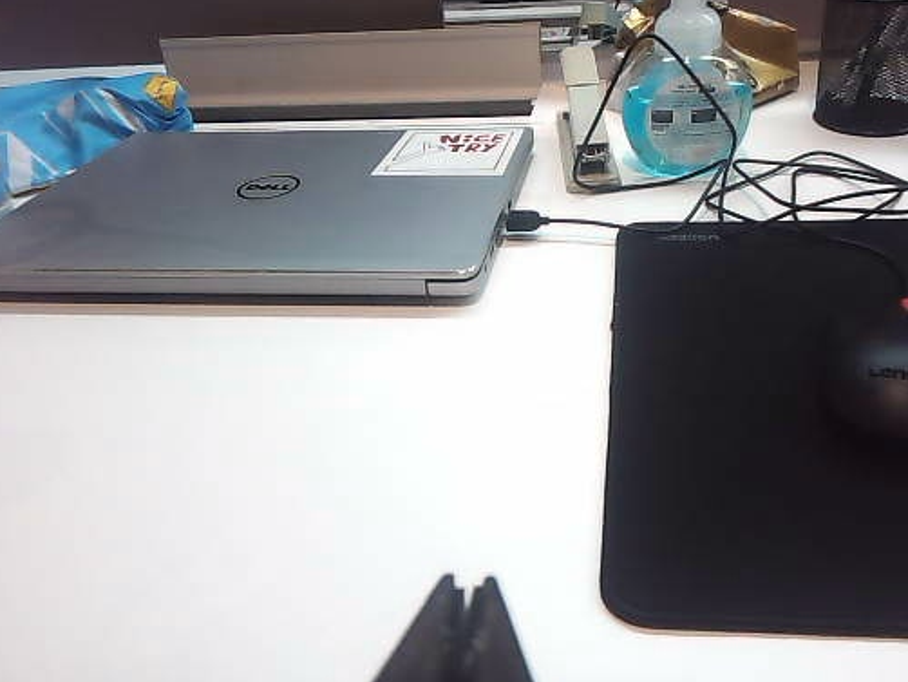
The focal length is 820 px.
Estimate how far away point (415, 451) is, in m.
0.337
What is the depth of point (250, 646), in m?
0.262
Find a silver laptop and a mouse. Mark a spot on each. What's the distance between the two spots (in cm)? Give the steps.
Silver laptop: pixel (326, 212), depth ≈ 49.5 cm
Mouse: pixel (905, 375), depth ≈ 31.1 cm
Gap in the image plane ≈ 27.9 cm
Depth gap = 49.5 - 31.1 = 18.4 cm
Straight-line distance = √(gap in the image plane² + depth gap²) = √(27.9² + 18.4²) = 33.4 cm
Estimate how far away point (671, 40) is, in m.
0.529
